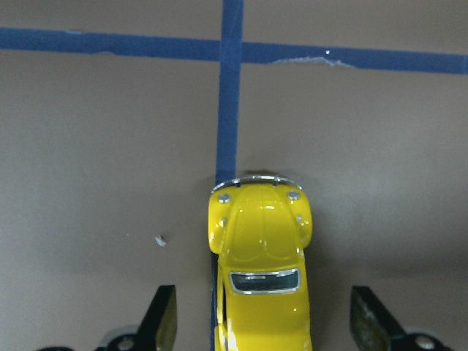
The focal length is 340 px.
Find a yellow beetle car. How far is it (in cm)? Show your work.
Pixel: (259, 213)
Endpoints: (218, 263), (304, 263)
Span in pixels = 304 - 218 = 86 px
Physical span ~ 3.7 cm
Distance = focal length * physical span / span in pixels = 340 * 3.7 / 86 = 14.6 cm
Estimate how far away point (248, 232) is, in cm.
14.5
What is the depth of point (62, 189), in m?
0.17
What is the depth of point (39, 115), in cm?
16.4
